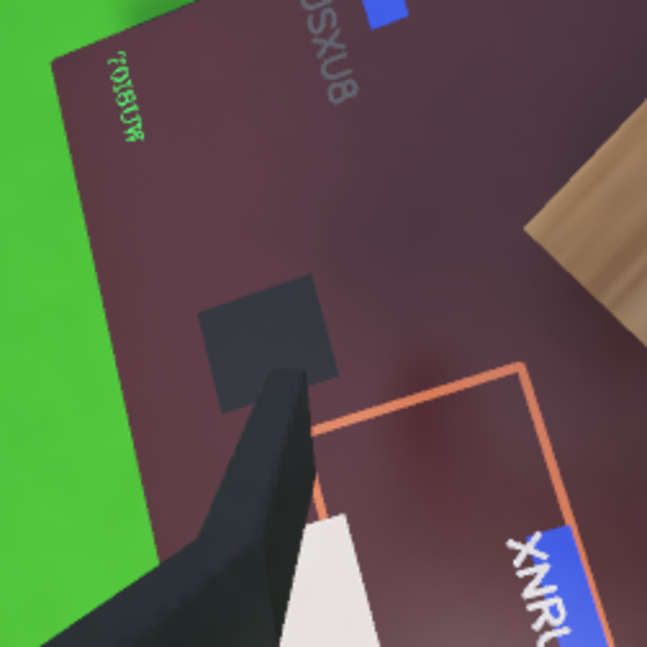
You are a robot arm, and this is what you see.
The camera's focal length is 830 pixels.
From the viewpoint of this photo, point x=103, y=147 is 171 millimeters away.
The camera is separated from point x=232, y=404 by 161 millimeters.
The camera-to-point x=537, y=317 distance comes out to 140 millimeters.
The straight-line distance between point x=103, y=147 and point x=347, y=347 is 65 millimeters.
